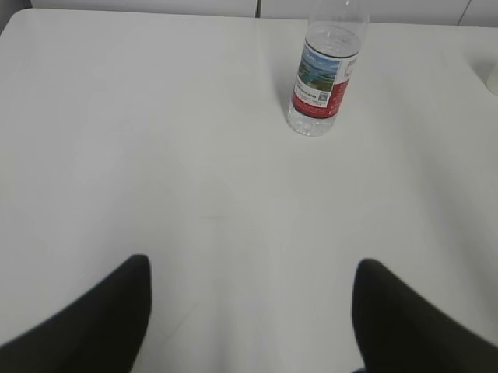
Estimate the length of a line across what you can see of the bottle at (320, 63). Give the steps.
Actual span ~ 5.8 cm
Opposite edges: (300, 58), (351, 72)
Span in the image = sqrt((351 - 300)**2 + (72 - 58)**2) = 53 px
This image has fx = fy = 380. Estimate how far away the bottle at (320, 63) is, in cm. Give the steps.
Depth = focal length * actual span / span in the image = 380 * 5.8 / 53 = 41.6 cm
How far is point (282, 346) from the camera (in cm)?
31.6
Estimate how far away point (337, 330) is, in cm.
32.9
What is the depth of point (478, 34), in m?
0.707
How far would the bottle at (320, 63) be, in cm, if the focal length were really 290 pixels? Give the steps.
Depth = focal length * actual span / span in the image = 290 * 5.8 / 53 = 31.7 cm
